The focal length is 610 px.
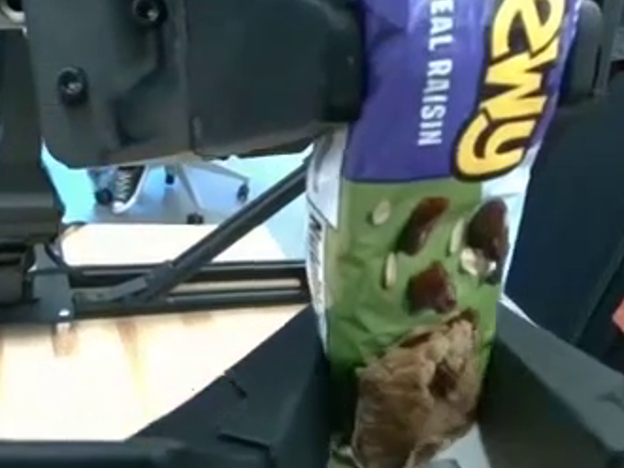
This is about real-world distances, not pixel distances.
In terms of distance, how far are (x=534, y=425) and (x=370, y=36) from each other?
2.00 inches

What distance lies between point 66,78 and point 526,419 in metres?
0.099

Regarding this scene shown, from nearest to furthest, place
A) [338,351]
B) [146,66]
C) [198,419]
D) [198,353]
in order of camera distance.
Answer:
[198,419] → [338,351] → [146,66] → [198,353]

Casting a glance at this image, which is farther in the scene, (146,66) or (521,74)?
(146,66)

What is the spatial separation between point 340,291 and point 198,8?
0.142 feet

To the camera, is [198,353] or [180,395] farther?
[198,353]

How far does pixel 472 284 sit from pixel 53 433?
0.563m

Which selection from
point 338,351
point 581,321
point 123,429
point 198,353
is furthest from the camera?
point 581,321

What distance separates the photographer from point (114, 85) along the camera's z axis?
0.383 ft

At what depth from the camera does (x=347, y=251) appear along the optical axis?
78 millimetres

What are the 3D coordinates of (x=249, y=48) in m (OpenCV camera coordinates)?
(-0.008, -0.024, 0.078)

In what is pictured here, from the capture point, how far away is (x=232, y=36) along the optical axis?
8.0cm

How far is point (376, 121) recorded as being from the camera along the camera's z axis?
7.0cm

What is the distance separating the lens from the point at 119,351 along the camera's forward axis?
0.664 metres

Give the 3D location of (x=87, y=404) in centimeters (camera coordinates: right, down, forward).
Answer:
(-21.1, 16.1, 59.2)

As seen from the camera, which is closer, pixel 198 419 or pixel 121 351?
pixel 198 419

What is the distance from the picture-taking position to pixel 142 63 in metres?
0.115

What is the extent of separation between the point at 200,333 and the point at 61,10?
0.637 meters

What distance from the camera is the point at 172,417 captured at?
2.61 inches

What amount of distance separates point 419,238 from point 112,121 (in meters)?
0.069

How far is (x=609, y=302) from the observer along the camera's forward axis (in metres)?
1.845

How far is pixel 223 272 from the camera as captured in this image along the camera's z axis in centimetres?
81.1

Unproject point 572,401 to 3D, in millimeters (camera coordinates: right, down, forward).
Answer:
(29, 18, 66)
